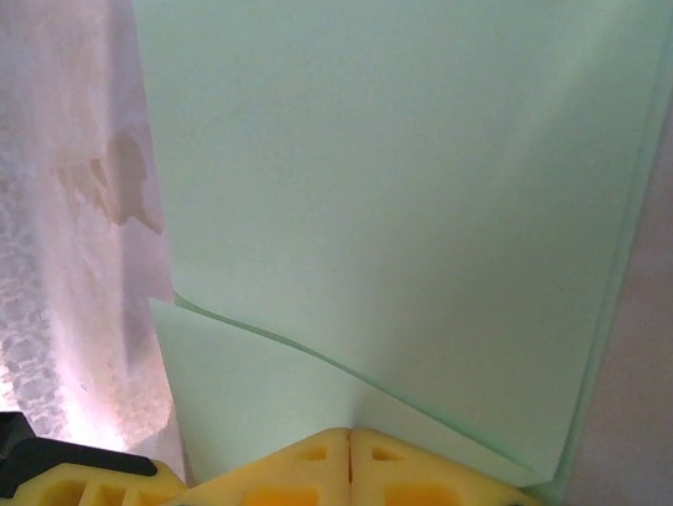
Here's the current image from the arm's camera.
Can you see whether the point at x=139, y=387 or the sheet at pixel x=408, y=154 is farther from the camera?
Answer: Out of the point at x=139, y=387 and the sheet at pixel x=408, y=154, the one further from the camera is the point at x=139, y=387.
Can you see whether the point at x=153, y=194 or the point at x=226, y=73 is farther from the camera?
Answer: Out of the point at x=153, y=194 and the point at x=226, y=73, the one further from the camera is the point at x=153, y=194.
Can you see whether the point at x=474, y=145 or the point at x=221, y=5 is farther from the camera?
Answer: Out of the point at x=474, y=145 and the point at x=221, y=5, the one further from the camera is the point at x=221, y=5.
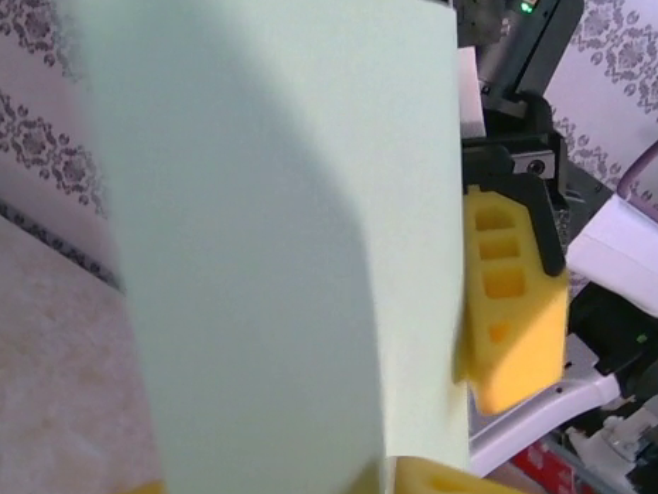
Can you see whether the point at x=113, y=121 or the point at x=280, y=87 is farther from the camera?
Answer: Out of the point at x=113, y=121 and the point at x=280, y=87, the one further from the camera is the point at x=280, y=87.
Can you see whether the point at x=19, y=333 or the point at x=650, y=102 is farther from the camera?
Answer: Out of the point at x=19, y=333 and the point at x=650, y=102, the one further from the camera is the point at x=650, y=102.
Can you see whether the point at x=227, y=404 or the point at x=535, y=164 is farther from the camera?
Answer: Out of the point at x=227, y=404 and the point at x=535, y=164, the one further from the camera is the point at x=535, y=164.
